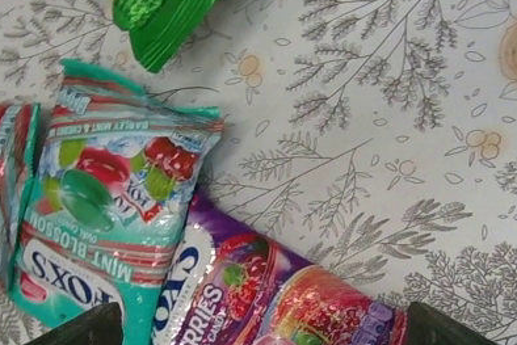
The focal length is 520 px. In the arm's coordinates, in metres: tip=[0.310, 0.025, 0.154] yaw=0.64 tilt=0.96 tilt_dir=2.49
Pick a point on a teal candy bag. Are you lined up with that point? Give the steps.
Teal candy bag: pixel (122, 154)
Where the gripper would land if it went straight down: (351, 293)
Gap right in the image ≈ -0.131 m
Gap up in the image ≈ 0.077 m
Image right, in the arm's axes = (cos(yaw), sin(yaw)) = (cos(0.64), sin(0.64)) = (0.802, 0.597)
Image up, in the arm's axes = (-sin(yaw), cos(yaw)) = (-0.597, 0.802)
Move = gap right · image right + gap up · image up = -0.131 · (0.802, 0.597) + 0.077 · (-0.597, 0.802) = (-0.151, -0.016) m
Target = tip + move = (0.310, 0.025) + (-0.151, -0.016) = (0.159, 0.009) m
Distance to move = √((-0.151)² + (-0.016)²) = 0.152 m
Lined up (within 0.02 m)? 0.152 ≥ 0.02, so no
